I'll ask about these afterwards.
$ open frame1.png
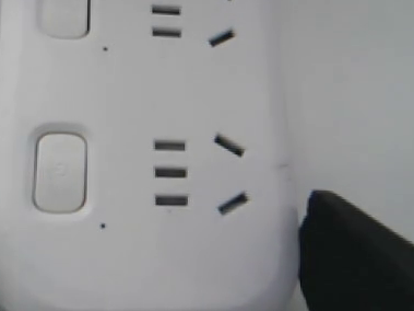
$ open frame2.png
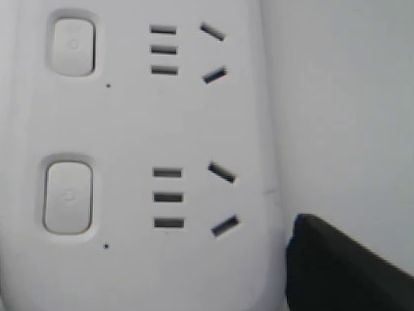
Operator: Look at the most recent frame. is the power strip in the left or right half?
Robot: Left.
